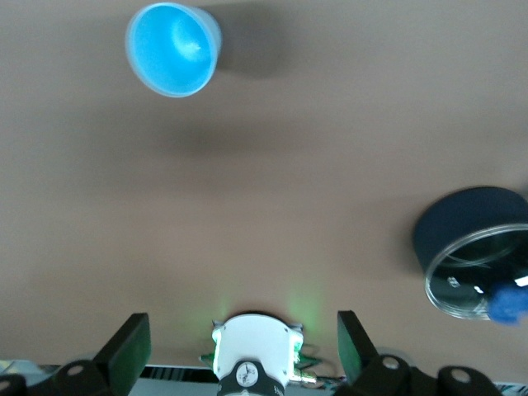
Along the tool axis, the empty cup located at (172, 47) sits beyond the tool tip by 20.3 cm.
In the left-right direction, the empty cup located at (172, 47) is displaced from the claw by 8.8 cm left.
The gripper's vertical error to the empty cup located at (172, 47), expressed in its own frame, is 20.1 cm up.
